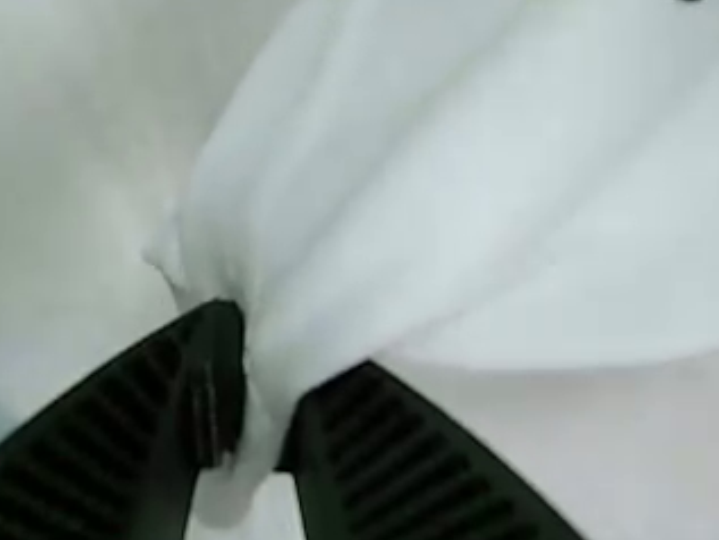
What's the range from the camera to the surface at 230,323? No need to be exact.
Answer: ~5 in
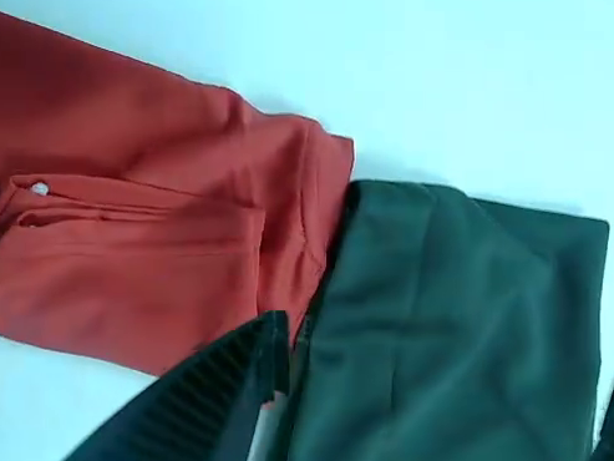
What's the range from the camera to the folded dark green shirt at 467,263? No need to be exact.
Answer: ~10 in
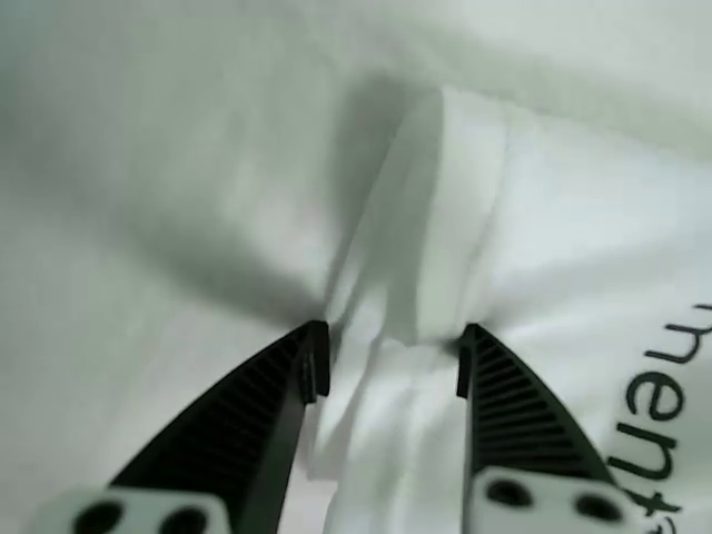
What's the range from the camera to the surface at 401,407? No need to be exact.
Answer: ~6 in
